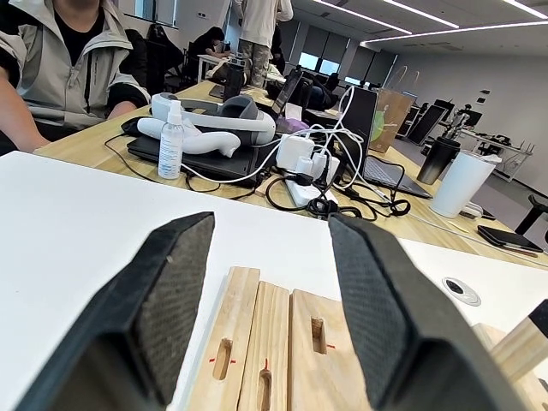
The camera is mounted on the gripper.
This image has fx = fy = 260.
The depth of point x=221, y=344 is 217 millimetres.
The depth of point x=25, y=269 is 243 millimetres.
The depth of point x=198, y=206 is 413 millimetres.
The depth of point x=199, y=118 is 549 millimetres.
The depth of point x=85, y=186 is 377 millimetres.
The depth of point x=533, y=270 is 561 millimetres.
